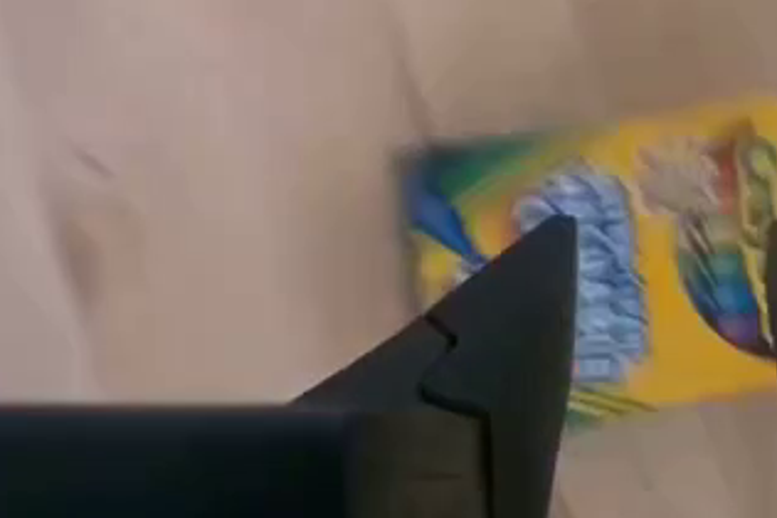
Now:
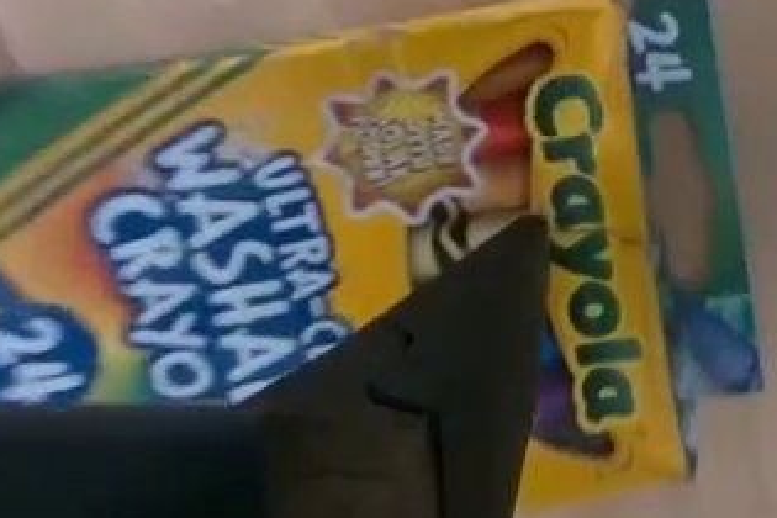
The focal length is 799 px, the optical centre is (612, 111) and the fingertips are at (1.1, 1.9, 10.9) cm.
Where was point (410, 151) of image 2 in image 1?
[676, 179]
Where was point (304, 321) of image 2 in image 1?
[615, 272]
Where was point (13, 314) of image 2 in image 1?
[469, 261]
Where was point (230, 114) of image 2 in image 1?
[588, 154]
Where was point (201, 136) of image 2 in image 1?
[571, 165]
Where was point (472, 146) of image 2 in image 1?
[708, 177]
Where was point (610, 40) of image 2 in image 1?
out of view
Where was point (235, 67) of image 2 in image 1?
[592, 130]
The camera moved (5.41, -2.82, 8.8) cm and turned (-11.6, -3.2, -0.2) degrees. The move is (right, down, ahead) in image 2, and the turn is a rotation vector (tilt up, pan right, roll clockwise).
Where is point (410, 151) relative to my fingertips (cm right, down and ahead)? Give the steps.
Match in image 1: (676, 179)
Lens distortion: small
Corrected for the turn = (676, 179) rotated by (11.6, 3.2, 0.2) degrees = (722, 17)
Disparity in x = 722 - 410 = 312 px
Pixels from centre = 722 - 612 = 110 px
Depth = (focal length · move right - pixels from centre · move ahead) / disparity = (799 · 5.41 - 110 · 8.8) / 312 = (4322.59 - 968) / 312 = 3354.59 / 312 = 10.8 cm
Right of the camera = (x - centre x) · depth / focal length = (410 - 612) · 10.8 / 799 = -2.7 cm
Down from the camera = (y - centre y) · depth / focal length = (151 - 111) · 10.8 / 799 = 0.5 cm
Offset = (right, down, depth) - fingertips = (-2.7, 0.5, 10.8) - (1.1, 1.9, 10.9) = (-3.8, -1.4, -0.1) cm
Is that point where the fingertips would close? maybe
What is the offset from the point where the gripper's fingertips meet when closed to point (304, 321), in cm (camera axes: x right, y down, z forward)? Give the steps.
Match in image 1: (615, 272)
Lens distortion: small
Corrected for the turn = (615, 272) rotated by (11.6, 3.2, 0.2) degrees = (659, 108)
Disparity in x = 659 - 304 = 355 px
Pixels from centre = 659 - 612 = 47 px
Depth = (focal length · move right - pixels from centre · move ahead) / disparity = (799 · 5.41 - 47 · 8.8) / 355 = (4322.59 - 413.6) / 355 = 3908.99 / 355 = 11.0 cm
Right of the camera = (x - centre x) · depth / focal length = (304 - 612) · 11.0 / 799 = -4.2 cm
Down from the camera = (y - centre y) · depth / focal length = (321 - 111) · 11.0 / 799 = 2.9 cm
Offset = (right, down, depth) - fingertips = (-4.2, 2.9, 11.0) - (1.1, 1.9, 10.9) = (-5.3, 1.0, 0.1) cm
Is that point where the fingertips would close? no
